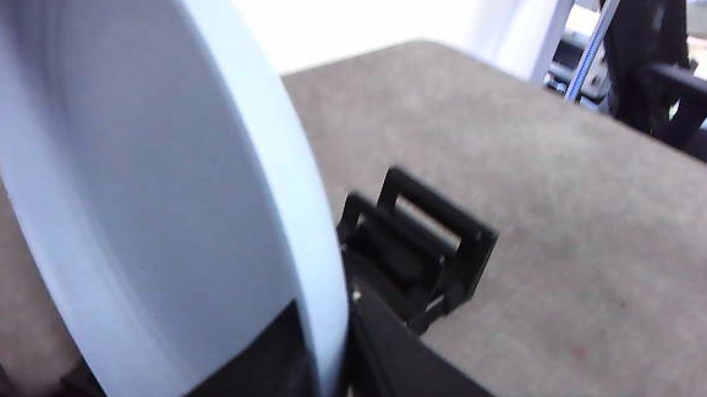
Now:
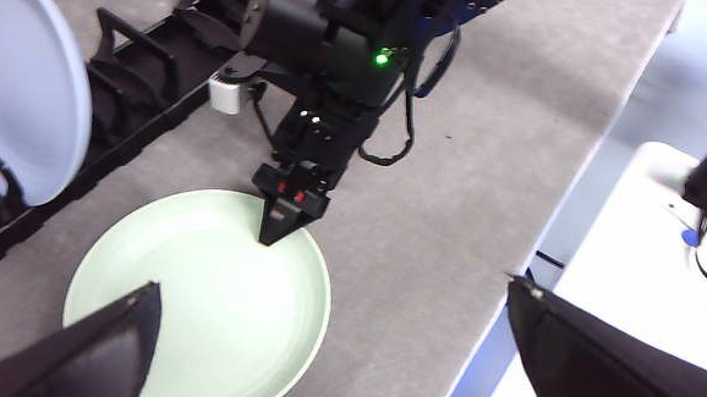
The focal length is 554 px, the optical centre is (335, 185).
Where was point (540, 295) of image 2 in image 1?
on the gripper
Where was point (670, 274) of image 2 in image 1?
out of view
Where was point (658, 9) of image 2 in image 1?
out of view
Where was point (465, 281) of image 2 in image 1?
out of view
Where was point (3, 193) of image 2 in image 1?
out of view
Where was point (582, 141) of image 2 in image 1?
out of view
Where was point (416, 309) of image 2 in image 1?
out of view
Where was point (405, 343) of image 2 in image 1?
out of view
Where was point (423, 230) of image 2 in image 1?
out of view
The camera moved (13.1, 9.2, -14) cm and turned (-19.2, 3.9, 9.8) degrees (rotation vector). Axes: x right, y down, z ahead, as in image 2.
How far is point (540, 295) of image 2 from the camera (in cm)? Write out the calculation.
Same point in image 1: it moves with the camera, so can't triangulate
Depth ≈ 11.9 cm
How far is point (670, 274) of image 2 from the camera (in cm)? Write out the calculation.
Same point in image 1: out of view, so can't triangulate
Depth ≈ 50.2 cm
